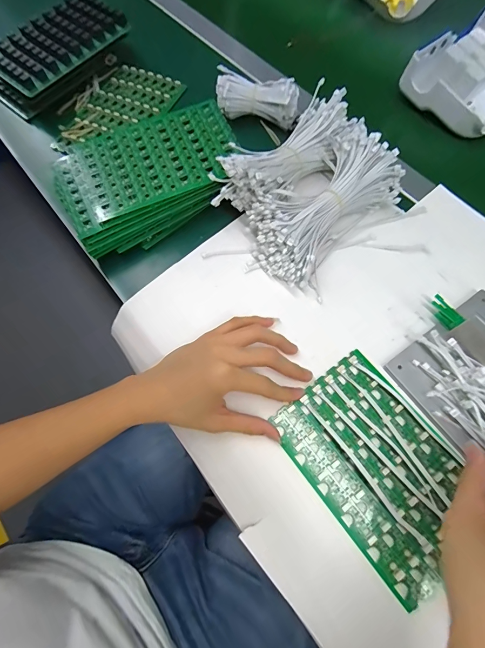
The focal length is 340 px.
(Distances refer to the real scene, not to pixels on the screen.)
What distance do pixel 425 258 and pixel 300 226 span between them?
0.152 m

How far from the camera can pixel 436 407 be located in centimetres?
31.5

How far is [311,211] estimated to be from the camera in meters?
0.360

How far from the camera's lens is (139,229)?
394 mm

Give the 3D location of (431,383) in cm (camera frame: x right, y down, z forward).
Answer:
(18.0, 5.7, 32.2)

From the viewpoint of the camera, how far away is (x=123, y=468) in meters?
0.474

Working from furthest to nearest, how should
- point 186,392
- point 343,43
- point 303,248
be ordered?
point 343,43 → point 303,248 → point 186,392

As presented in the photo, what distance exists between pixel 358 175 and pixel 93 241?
12.04 inches

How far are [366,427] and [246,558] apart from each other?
0.845 feet

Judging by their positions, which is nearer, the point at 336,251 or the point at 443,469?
the point at 443,469

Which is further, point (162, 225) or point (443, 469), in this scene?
point (162, 225)

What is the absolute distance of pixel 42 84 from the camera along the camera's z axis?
0.473 meters

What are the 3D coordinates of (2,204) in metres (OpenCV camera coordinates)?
(-1.111, -0.555, 1.566)

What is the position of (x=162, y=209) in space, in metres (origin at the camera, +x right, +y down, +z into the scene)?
(-0.092, -0.132, 0.390)

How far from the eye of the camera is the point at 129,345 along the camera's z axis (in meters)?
0.410

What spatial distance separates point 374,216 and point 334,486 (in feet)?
0.977

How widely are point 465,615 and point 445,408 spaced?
0.509 feet

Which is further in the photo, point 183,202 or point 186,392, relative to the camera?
point 183,202

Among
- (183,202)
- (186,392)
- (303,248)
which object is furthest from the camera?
(183,202)

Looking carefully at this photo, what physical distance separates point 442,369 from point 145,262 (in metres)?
0.359

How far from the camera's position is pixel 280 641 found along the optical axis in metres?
0.380

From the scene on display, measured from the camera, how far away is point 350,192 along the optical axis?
0.374 meters

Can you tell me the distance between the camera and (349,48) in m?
0.477
